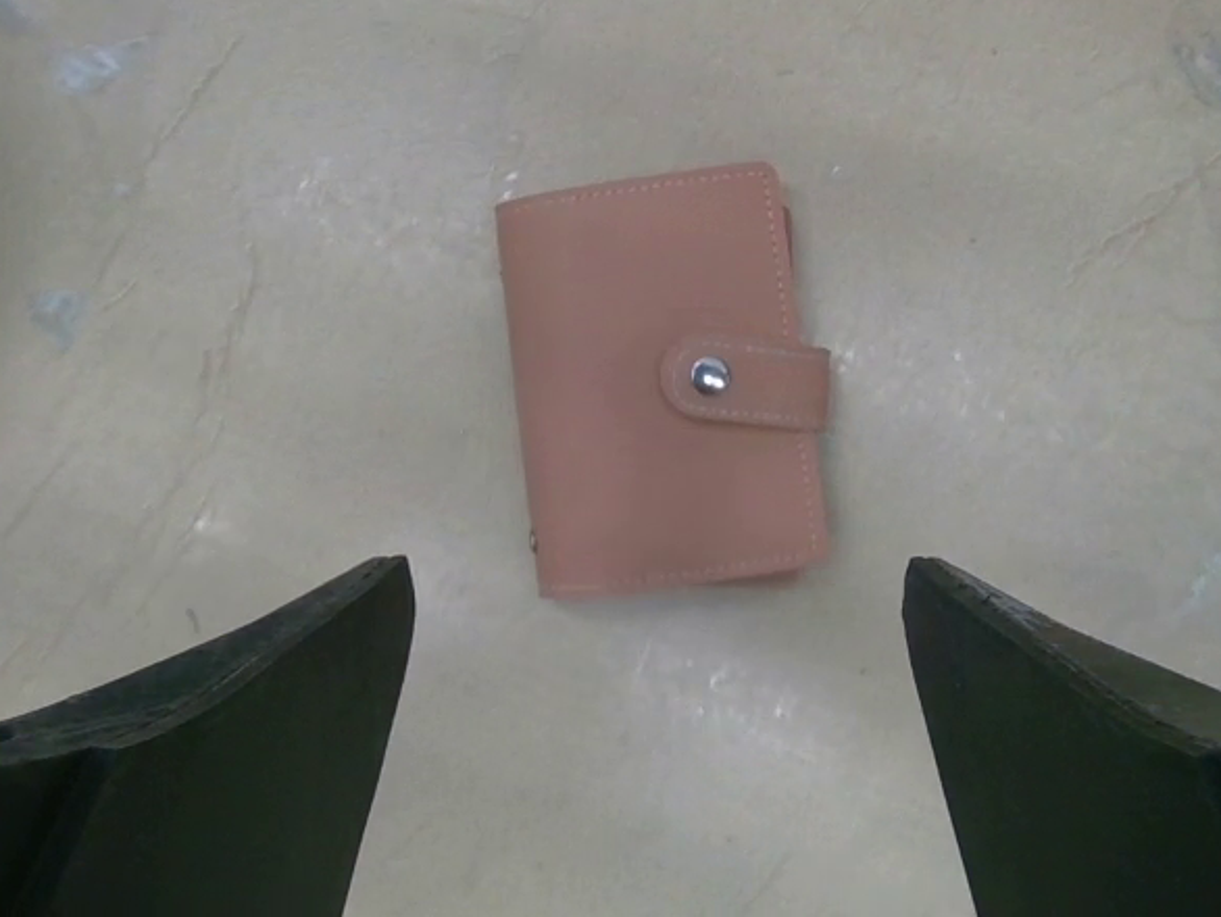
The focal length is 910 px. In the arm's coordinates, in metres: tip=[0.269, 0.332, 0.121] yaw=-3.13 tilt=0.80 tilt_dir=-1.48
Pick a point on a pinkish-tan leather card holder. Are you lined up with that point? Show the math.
Pinkish-tan leather card holder: at (674, 380)
Spot straight below the gripper: (686, 525)
Gap right in the image ~ -0.003 m
Gap up in the image ~ 0.037 m
Image right, in the arm's axes = (cos(yaw), sin(yaw)) = (cos(-3.13), sin(-3.13)) = (-1.000, -0.012)
Image up, in the arm's axes = (-sin(yaw), cos(yaw)) = (0.012, -1.000)
Move = gap right * image right + gap up * image up = -0.003 * (-1.000, -0.012) + 0.037 * (0.012, -1.000) = (0.003, -0.037) m
New position = tip + move = (0.269, 0.332) + (0.003, -0.037) = (0.272, 0.295) m
Distance to move = sqrt(0.003**2 + (-0.037)**2) = 0.037 m
Lined up (within 0.02 m)? 0.037 >= 0.02, so no
